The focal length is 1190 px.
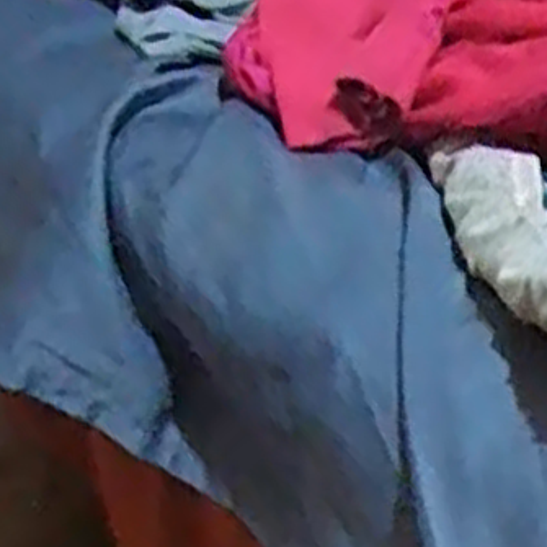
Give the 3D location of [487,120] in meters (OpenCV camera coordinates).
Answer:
(0.070, -0.050, 0.383)

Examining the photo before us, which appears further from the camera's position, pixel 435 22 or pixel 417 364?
pixel 435 22

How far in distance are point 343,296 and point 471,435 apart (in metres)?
0.06

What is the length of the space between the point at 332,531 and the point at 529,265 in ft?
0.34

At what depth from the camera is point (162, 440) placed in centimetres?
41.9

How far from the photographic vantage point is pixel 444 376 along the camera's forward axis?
12.61 inches

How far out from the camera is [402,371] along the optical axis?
1.065 ft

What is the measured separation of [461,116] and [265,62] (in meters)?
0.07

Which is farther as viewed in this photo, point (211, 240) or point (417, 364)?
point (211, 240)

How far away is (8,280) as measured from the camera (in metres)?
0.44

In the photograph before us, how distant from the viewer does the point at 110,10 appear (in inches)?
20.24

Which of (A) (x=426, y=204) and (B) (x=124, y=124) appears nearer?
(A) (x=426, y=204)

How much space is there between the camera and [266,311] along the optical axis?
14.10 inches

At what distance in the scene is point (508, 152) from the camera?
37.2 cm

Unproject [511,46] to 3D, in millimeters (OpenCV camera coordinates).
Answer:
(78, -74, 381)

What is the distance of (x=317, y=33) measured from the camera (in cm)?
43.5

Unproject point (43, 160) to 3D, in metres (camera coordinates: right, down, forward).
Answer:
(-0.080, -0.040, 0.424)

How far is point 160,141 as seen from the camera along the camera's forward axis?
0.41 meters

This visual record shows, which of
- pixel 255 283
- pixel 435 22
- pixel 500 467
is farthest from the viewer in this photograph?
pixel 435 22

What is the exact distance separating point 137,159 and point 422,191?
10.0 centimetres

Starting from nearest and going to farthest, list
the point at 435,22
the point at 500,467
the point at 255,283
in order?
the point at 500,467 < the point at 255,283 < the point at 435,22

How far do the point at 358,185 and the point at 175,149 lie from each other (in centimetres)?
6.5
